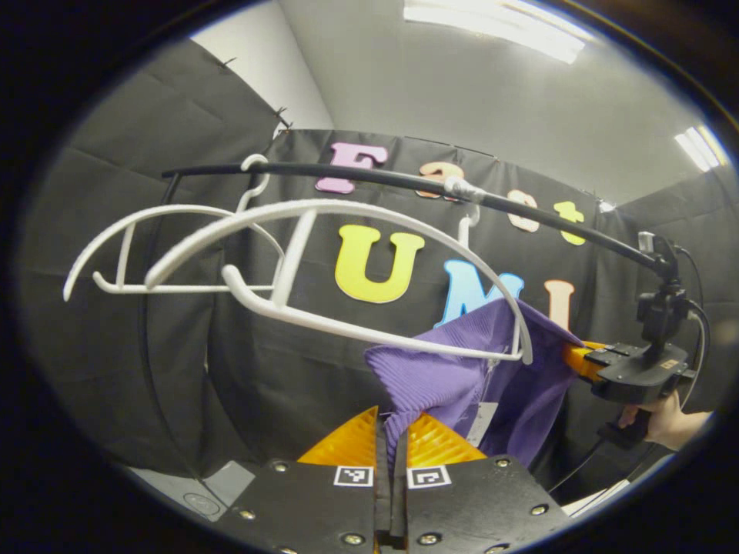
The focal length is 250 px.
### Could you estimate how far pixel 339,127 is from the camera (m)? Round it. Just the number.
2.5

### Could you estimate how far pixel 395,123 is from the camera (m)? Round it. Just the number.
2.3

### Could you estimate how far pixel 415,112 is from the camera (m)? Round it. Just the number.
2.0

### Could you estimate how far pixel 379,113 is from the camera (m)? Round it. Just the number.
2.2

### Could you estimate how far pixel 533,128 is from the camera (m)? Round it. Just the number.
1.6

### Could you estimate how far pixel 367,389 is from the camera (m)? Round it. Just the number.
0.7

### Estimate the camera's range to pixel 408,115. Measure in m. Round it. Just the number.
2.1

